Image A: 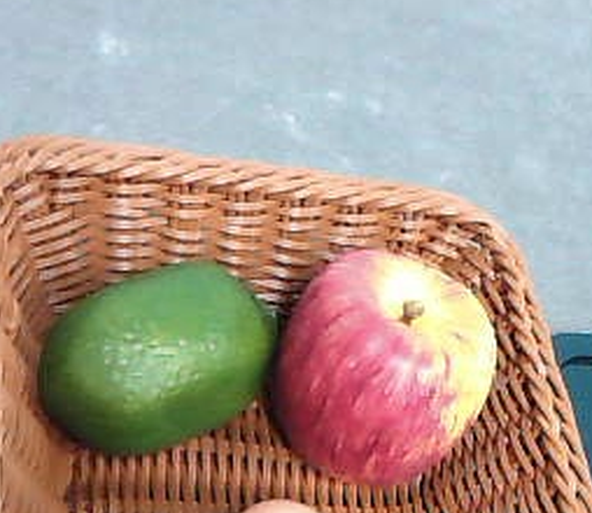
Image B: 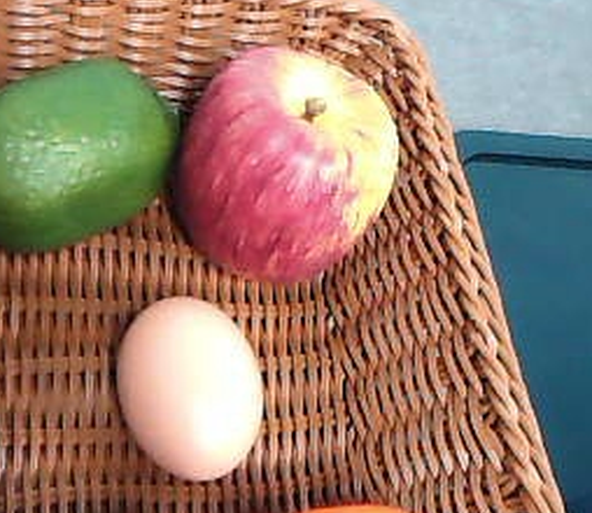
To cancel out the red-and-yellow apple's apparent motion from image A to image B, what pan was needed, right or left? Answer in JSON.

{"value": "left"}

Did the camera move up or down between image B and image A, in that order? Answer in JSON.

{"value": "up"}

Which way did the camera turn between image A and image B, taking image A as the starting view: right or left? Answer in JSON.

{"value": "right"}

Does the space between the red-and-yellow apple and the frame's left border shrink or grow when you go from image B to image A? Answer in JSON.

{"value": "grow"}

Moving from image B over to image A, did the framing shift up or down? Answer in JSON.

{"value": "up"}

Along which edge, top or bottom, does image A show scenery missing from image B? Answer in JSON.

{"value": "top"}

